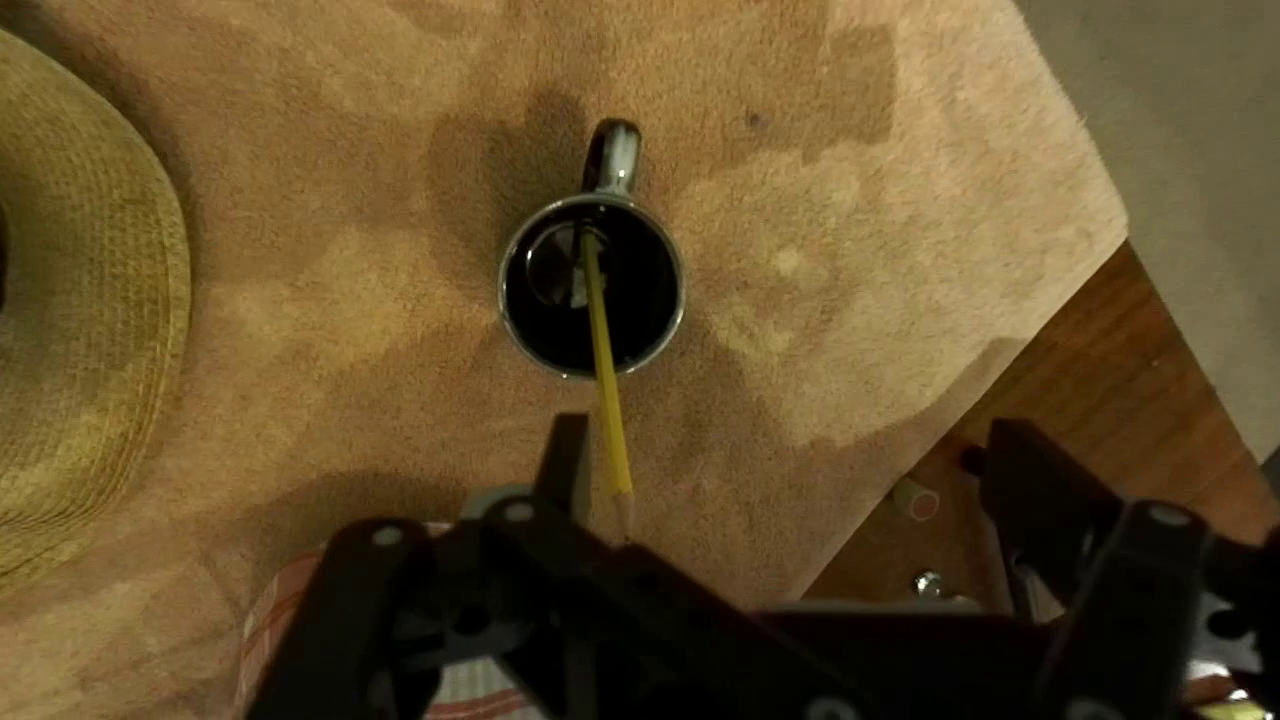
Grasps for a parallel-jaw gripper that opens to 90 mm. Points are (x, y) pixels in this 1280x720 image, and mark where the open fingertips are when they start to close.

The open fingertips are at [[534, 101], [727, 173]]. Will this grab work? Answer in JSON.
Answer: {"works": false, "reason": "off_balance"}

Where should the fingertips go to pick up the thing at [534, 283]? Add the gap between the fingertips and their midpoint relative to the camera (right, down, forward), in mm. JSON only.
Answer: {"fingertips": [[486, 325], [686, 254]], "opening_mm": 89, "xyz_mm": [-24, -31, 308]}

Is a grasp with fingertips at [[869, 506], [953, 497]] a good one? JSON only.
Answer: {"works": true}

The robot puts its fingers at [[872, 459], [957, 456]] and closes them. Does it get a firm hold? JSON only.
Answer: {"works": false, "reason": "misses"}

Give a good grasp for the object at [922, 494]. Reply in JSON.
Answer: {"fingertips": [[889, 525], [933, 469]]}

